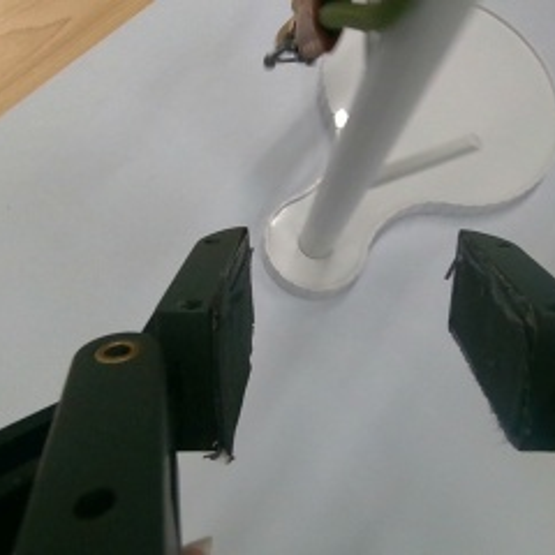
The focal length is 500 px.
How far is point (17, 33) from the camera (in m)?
0.317
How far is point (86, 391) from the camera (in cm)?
6.6
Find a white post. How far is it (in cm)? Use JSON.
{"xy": [415, 40], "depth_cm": 13.5}
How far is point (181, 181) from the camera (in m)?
0.289
